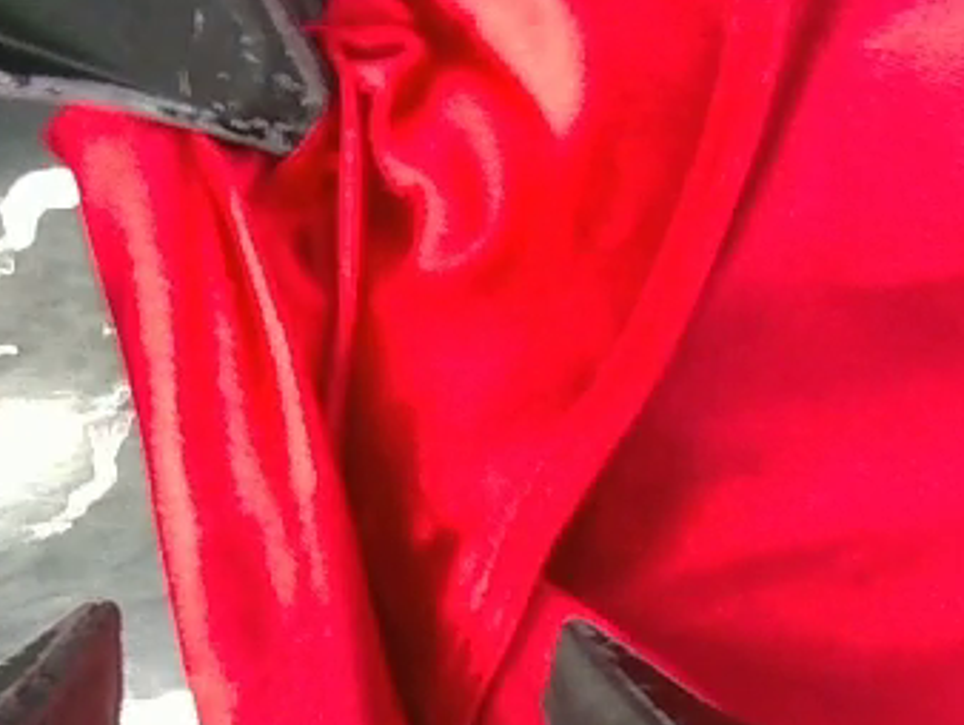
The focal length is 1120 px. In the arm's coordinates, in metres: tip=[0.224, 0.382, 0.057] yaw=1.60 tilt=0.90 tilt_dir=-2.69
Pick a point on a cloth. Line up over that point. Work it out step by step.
Cloth: pixel (731, 289)
Going straight down, the gripper lands at: (384, 614)
Offset right in the image ~ 0.046 m
Offset up in the image ~ 0.048 m
Image right, in the arm's axes = (cos(yaw), sin(yaw)) = (cos(1.60), sin(1.60)) = (-0.029, 1.000)
Image up, in the arm's axes = (-sin(yaw), cos(yaw)) = (-1.000, -0.029)
Move = offset right * image right + offset up * image up = 0.046 * (-0.029, 1.000) + 0.048 * (-1.000, -0.029) = (-0.049, 0.045) m
Target = tip + move = (0.224, 0.382) + (-0.049, 0.045) = (0.175, 0.427) m
Length of the move = sqrt((-0.049)**2 + 0.045**2) = 0.067 m
Lined up before the move (within 0.02 m)? 0.067 >= 0.02, so no
